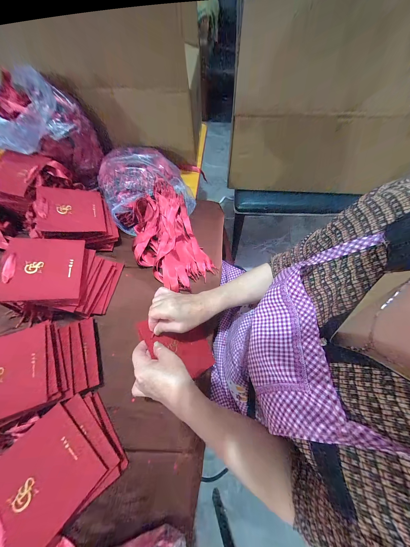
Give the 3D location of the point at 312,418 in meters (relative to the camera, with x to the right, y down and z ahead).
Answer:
(0.114, 0.153, 0.187)

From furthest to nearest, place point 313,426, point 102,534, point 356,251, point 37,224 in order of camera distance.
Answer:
1. point 37,224
2. point 102,534
3. point 356,251
4. point 313,426

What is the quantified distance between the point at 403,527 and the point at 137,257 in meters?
0.534

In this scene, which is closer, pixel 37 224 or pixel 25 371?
pixel 25 371

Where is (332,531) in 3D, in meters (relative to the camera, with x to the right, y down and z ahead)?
(0.127, 0.258, 0.176)

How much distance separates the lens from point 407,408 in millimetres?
136

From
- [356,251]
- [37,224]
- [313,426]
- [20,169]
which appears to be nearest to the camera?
[313,426]

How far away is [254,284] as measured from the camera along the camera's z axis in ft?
1.248

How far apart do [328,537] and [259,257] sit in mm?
1007

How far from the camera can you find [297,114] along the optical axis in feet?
1.459

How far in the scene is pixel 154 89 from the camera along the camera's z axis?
601 mm

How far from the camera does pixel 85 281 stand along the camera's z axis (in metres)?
0.413

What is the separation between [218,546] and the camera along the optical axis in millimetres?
613

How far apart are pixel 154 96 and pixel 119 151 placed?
25.9cm

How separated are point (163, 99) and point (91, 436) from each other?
3.239 ft

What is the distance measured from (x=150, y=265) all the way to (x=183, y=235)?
128mm

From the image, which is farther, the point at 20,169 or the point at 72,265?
the point at 20,169

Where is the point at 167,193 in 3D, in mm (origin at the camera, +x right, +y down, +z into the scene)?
(-113, -240, 532)

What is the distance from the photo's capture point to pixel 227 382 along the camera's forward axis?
404mm

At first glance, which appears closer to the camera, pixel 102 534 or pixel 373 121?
pixel 102 534

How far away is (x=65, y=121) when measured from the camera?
0.498 metres

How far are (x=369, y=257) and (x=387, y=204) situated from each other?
7.5 cm

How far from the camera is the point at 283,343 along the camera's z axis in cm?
25.1
